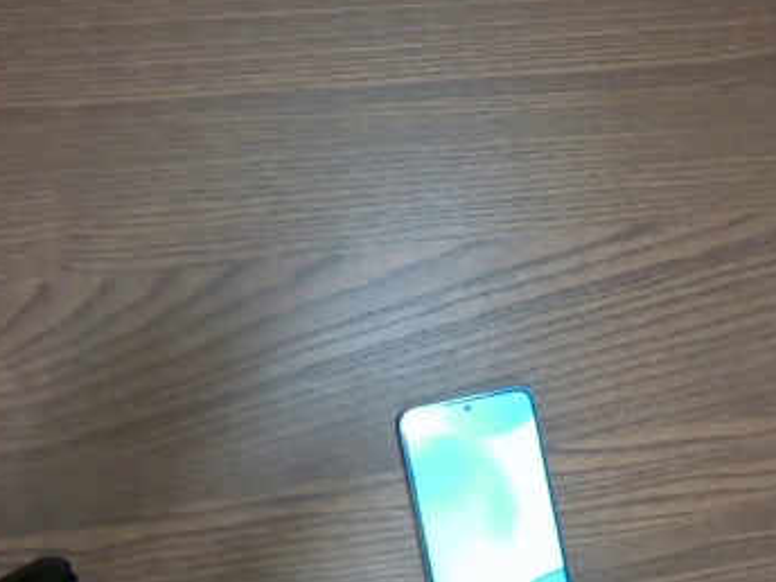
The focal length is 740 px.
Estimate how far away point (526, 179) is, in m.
0.421
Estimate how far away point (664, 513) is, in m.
0.422
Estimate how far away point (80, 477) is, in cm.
36.1
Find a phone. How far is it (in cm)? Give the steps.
Pixel: (488, 519)
Edge pixels: (426, 558), (559, 532)
Size in the image = √((559 - 426)² + (558 - 532)²) = 136 px
Actual size ≈ 7.4 cm
Distance from the camera = focal length · actual size / size in the image = 740 · 7.4 / 136 = 40.3 cm
